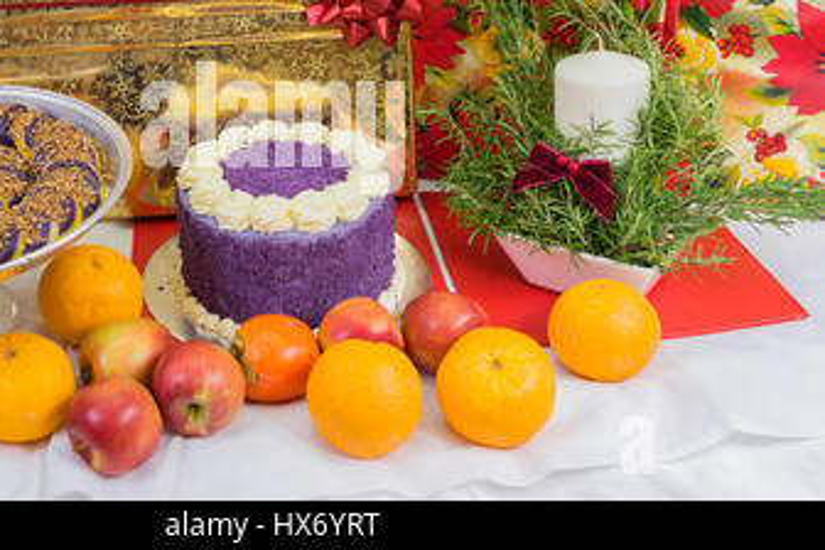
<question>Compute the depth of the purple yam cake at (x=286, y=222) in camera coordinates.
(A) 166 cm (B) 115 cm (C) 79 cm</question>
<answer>(B)</answer>
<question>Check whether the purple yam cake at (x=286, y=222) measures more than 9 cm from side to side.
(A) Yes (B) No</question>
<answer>(A)</answer>
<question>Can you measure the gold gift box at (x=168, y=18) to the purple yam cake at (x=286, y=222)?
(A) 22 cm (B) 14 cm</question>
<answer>(A)</answer>
